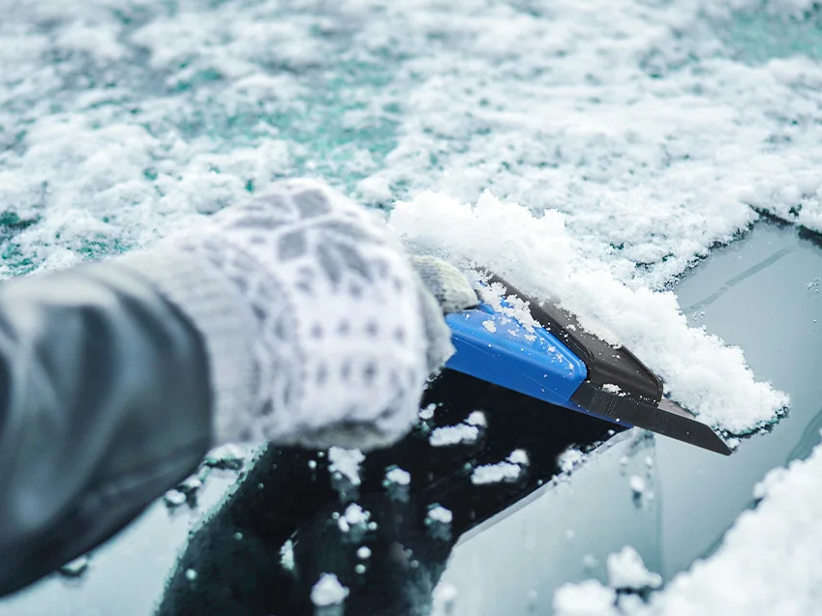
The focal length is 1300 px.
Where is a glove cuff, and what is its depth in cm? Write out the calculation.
Position in the image: (214, 332)
Edges: (166, 243), (260, 440)
Size in the image = √((260 − 166)² + (440 − 243)²) = 218 px
Actual size ≈ 7.6 cm
Depth = focal length × actual size ÷ size in the image = 1300 × 7.6 ÷ 218 = 45.3 cm
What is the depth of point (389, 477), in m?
0.58
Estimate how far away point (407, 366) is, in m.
0.47
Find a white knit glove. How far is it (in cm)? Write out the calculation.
Position in the image: (305, 319)
Edges: (186, 232), (418, 397)
Size in the image = √((418 − 186)² + (397 − 232)²) = 285 px
Actual size ≈ 10.2 cm
Depth = focal length × actual size ÷ size in the image = 1300 × 10.2 ÷ 285 = 46.5 cm
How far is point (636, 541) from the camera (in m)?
0.56
